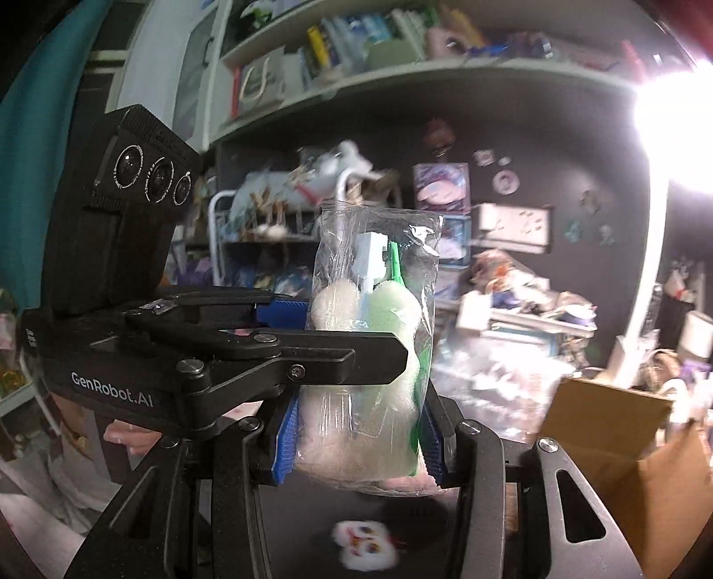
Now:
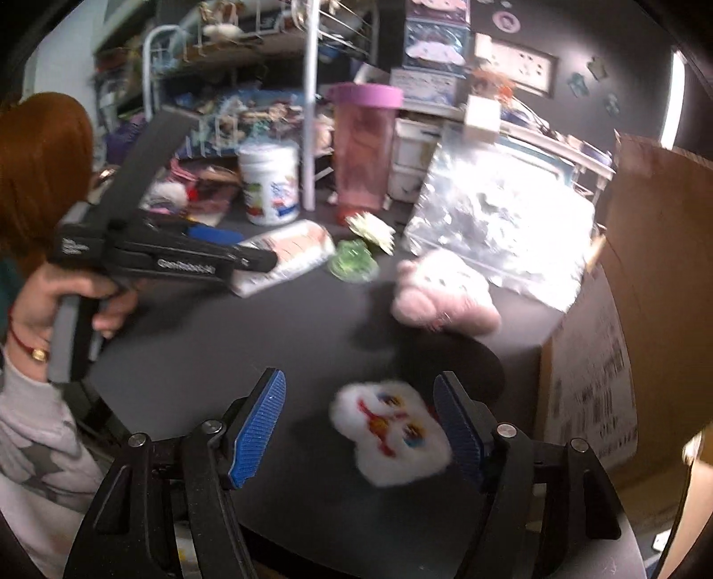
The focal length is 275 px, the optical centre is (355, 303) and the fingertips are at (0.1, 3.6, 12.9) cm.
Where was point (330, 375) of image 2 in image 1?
[338, 513]
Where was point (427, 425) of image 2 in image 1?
[383, 546]
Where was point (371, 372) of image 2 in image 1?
[365, 514]
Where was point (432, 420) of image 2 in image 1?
[389, 543]
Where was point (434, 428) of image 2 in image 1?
[388, 547]
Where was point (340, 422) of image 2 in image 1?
[336, 537]
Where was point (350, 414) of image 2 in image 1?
[341, 534]
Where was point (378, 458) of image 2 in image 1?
[352, 556]
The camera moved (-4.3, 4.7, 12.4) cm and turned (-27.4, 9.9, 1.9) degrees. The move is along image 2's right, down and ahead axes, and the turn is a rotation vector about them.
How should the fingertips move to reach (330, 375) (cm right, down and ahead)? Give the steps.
In image 1: (338, 513)
Lens distortion: significant, but it mostly cancels in the depth
Corrected for the turn = (338, 513) rotated by (27.4, -9.9, -1.9) degrees = (301, 354)
Disparity in x = 301 − 330 = -29 px
Pixels from centre = 301 − 355 = -54 px
Depth = (focal length × move right − pixels from centre × move ahead) / disparity = (275 × (-4.3) − (-54) × 12.4) / (-29) = (-1182.5 − (-669.6)) / (-29) = -512.9 / (-29) = 17.7 cm
Right of the camera = (x − centre x) × depth / focal length = (330 − 355) × 17.7 / 275 = -1.6 cm
Down from the camera = (y − centre y) × depth / focal length = (375 − 303) × 17.7 / 275 = 4.6 cm
From the fingertips = (right, down, depth) − fingertips = (-1.6, 4.6, 17.7) − (0.1, 3.6, 12.9) = (-1.7, 1.0, 4.8) cm
Between the fingers? no
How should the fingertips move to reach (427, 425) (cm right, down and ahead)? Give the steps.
In image 1: (383, 546)
Lens distortion: too large to triangulate
Depth ≈ 12.4 cm
Right of the camera ≈ 3.6 cm
Down from the camera ≈ 6.1 cm
From the fingertips = (right, down, depth) − fingertips = (3.6, 6.1, 12.4) − (0.1, 3.6, 12.9) = (3.5, 2.5, -0.5) cm
Between the fingers? no
